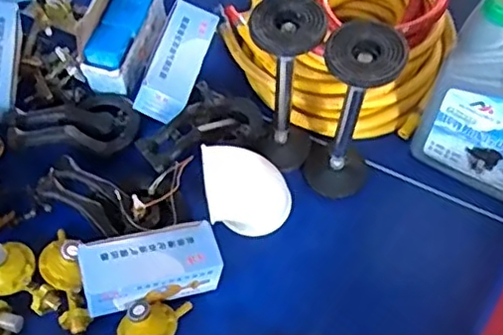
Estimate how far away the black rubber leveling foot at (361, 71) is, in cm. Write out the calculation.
Edge pixels: (378, 22), (319, 195)
Actual size: about 24.7 cm
Apparent size = sqrt((378 - 319)^2 + (195 - 22)^2) = 183 px
Focal length: about 610 px
Distance from the camera = focal length * actual size / apparent size = 610 * 24.7 / 183 = 82.3 cm
